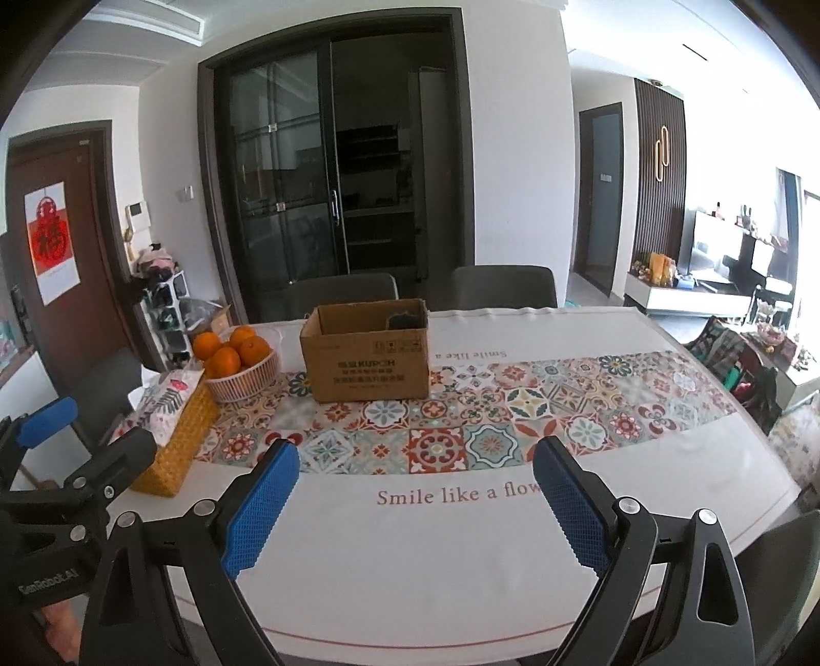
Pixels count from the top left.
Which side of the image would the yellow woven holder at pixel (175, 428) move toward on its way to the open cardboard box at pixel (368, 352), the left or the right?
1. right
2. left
1
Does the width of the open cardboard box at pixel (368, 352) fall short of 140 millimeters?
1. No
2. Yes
1
